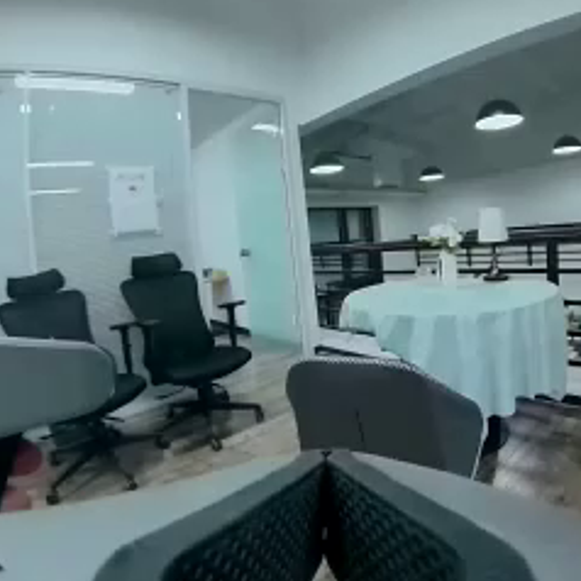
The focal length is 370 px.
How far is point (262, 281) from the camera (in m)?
3.62
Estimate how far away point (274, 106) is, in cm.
311.4
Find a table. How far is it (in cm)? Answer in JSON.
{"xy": [469, 325], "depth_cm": 122.5}
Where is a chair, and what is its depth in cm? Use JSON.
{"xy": [384, 411], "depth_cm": 67.7}
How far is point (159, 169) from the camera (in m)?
2.41
